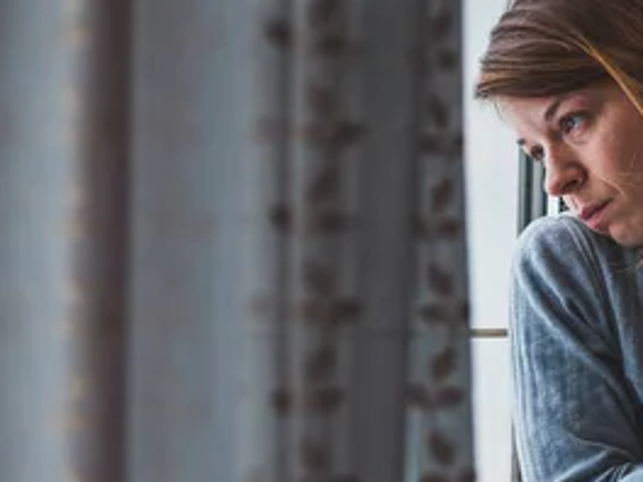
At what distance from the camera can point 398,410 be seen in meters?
1.02

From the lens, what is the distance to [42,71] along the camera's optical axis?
3.04 ft

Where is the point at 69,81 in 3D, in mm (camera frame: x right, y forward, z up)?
(-168, 925, 106)

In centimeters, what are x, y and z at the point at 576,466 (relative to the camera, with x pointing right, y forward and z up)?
(26, 137, -23)

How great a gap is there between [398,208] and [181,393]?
220 millimetres

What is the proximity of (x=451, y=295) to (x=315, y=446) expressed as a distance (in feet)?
0.54

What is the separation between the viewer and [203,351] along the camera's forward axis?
3.16 feet

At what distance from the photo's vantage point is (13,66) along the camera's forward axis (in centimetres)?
92

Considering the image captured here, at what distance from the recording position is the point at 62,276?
92 cm

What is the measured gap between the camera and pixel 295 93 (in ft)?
3.28

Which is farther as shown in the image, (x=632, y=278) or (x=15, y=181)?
(x=632, y=278)

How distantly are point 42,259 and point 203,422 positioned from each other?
160mm

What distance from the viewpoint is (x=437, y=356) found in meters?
1.05

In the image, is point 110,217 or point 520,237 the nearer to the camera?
point 110,217

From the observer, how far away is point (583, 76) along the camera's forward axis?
4.67ft

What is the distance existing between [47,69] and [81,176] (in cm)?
8

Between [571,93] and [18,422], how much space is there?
747 millimetres

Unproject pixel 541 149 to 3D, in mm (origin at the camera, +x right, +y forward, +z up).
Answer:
(239, 1462, 99)

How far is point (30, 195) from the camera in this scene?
0.92 meters

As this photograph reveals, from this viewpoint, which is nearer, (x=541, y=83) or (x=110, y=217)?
(x=110, y=217)

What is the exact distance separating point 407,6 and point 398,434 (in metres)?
0.33
